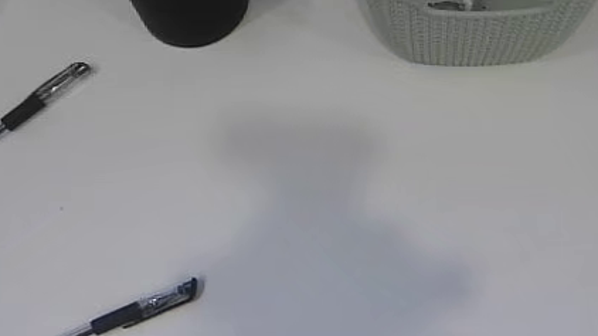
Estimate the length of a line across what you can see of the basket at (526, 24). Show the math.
True size ~ 13.0 cm
Edges: (367, 3), (593, 3)
Apparent size = 593 - 367 = 226 px
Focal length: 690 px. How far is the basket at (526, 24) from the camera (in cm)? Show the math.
Depth = focal length * true size / apparent size = 690 * 13.0 / 226 = 39.7 cm
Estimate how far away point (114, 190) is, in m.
0.46
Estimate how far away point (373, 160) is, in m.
0.46
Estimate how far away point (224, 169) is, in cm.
46.1
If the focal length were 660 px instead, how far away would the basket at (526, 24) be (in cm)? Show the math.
Depth = focal length * true size / apparent size = 660 * 13.0 / 226 = 38.0 cm
